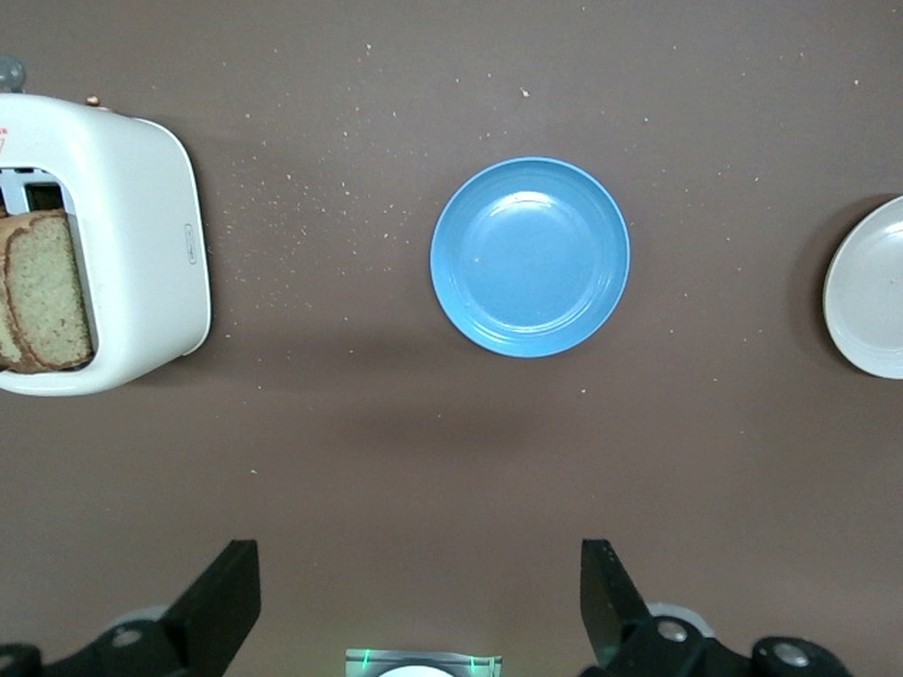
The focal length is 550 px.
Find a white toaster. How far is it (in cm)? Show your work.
Location: (120, 169)
Edges: (105, 110), (105, 388)
Apparent span = 388 - 110 = 278 px
Physical span ≈ 21.8 cm
Distance from the camera = focal length · physical span / apparent span = 550 · 21.8 / 278 = 43.1 cm
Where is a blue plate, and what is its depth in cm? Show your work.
Location: (531, 243)
Edges: (529, 158), (529, 356)
Apparent span = 356 - 158 = 198 px
Physical span ≈ 19.6 cm
Distance from the camera = focal length · physical span / apparent span = 550 · 19.6 / 198 = 54.4 cm
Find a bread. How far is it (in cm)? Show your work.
Location: (45, 337)
Edges: (29, 214), (48, 369)
Apparent span = √((48 - 29)² + (369 - 214)²) = 156 px
Physical span ≈ 10.5 cm
Distance from the camera = focal length · physical span / apparent span = 550 · 10.5 / 156 = 37.0 cm
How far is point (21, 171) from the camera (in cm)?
38.7
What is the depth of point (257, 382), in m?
0.59
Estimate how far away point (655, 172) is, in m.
0.55
